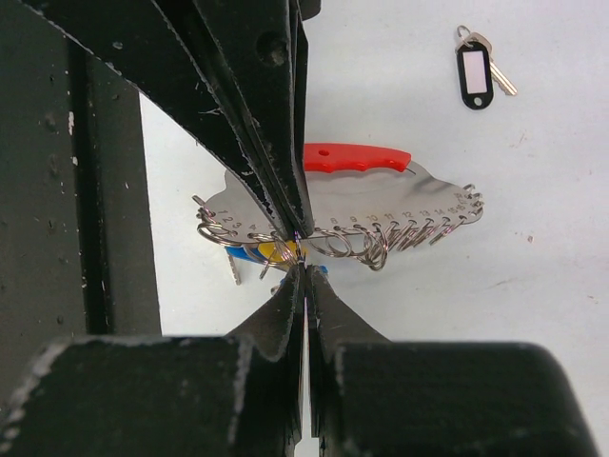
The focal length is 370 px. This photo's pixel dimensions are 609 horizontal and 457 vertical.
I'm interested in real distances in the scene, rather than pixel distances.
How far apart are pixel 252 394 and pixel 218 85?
0.273ft

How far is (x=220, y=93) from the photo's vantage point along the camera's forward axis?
10.0 centimetres

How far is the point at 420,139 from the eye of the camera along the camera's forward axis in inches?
9.94

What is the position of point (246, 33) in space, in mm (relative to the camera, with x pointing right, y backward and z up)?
(-14, -85, 46)

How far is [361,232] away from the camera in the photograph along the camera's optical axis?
0.595 ft

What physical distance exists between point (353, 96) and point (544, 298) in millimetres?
187

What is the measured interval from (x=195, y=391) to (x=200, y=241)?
21.2cm

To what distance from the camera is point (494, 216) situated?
251mm

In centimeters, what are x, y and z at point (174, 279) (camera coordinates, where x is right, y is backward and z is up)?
(-8.3, -23.1, -3.0)

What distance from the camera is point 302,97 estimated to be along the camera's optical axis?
14.6 centimetres

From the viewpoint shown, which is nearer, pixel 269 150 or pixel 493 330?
pixel 269 150

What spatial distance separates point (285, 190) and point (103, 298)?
17.6cm

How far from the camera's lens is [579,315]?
249 millimetres

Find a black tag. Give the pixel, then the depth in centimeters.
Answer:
[473,71], 25.8 centimeters

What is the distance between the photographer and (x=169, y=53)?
86mm

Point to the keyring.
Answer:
[419,205]

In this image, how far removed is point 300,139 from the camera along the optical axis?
0.148 meters

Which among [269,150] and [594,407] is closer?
[269,150]

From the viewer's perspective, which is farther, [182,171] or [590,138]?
[590,138]
